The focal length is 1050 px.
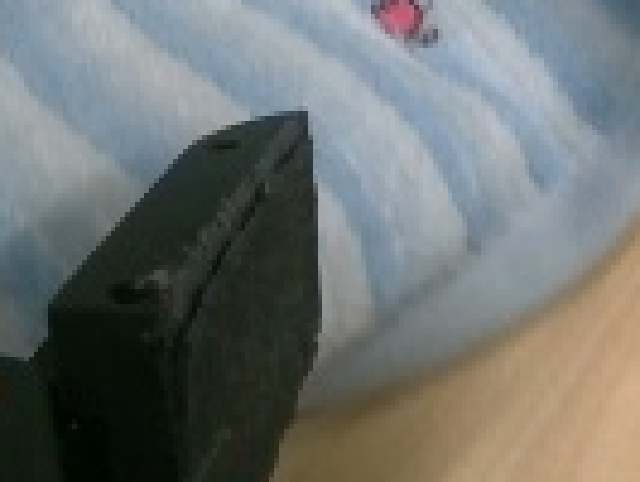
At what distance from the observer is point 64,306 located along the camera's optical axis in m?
0.073

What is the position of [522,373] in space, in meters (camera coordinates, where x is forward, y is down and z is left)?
(0.151, 0.019, -0.029)

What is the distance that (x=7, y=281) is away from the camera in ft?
0.379

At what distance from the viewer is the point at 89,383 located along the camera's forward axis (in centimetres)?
7.4

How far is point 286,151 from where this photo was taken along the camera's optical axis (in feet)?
0.312

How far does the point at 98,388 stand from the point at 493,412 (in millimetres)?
85

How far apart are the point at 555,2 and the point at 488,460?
7.5 centimetres

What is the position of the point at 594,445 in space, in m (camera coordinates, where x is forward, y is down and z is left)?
(0.150, 0.030, -0.040)

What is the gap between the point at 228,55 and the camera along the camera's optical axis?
14.2 cm

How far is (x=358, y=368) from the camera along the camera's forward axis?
143 millimetres

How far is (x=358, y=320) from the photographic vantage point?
137 mm

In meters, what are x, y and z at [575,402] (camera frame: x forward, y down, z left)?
(0.152, 0.024, -0.037)

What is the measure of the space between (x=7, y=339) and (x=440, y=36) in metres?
0.081

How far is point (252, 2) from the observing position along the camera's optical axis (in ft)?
0.489

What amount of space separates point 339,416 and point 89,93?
52 millimetres

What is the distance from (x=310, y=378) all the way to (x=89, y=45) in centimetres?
5.0

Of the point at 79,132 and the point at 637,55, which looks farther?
the point at 637,55

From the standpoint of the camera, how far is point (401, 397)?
14.6 centimetres

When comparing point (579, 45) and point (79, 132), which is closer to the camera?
point (79, 132)
